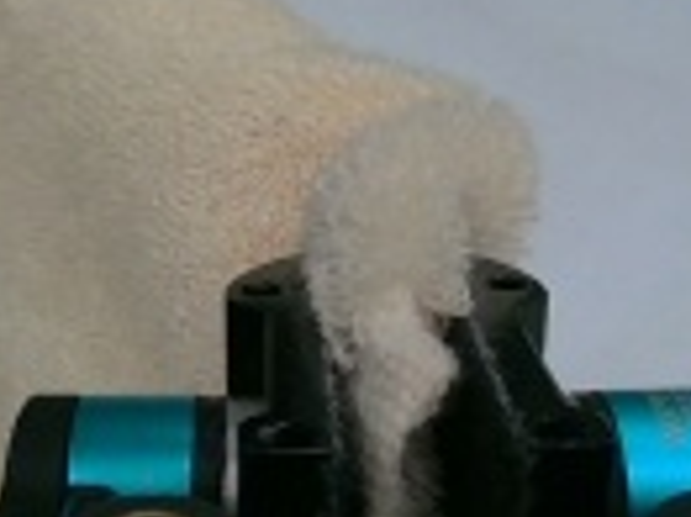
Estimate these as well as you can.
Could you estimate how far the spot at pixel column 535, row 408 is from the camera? 8.3 centimeters
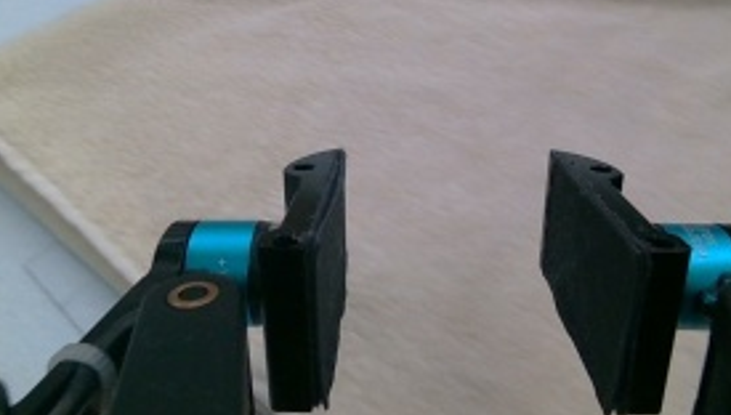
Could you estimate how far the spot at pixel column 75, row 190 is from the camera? 21.6 centimeters
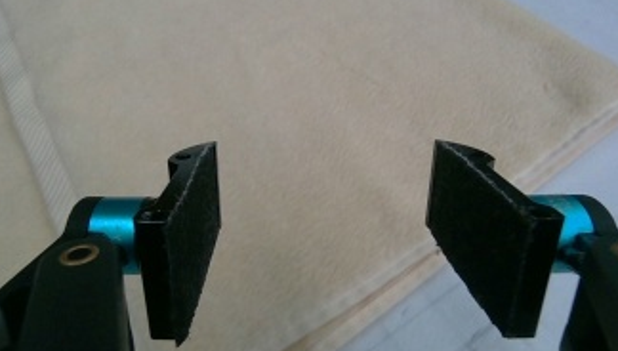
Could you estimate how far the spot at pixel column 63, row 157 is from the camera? 20.9 centimeters
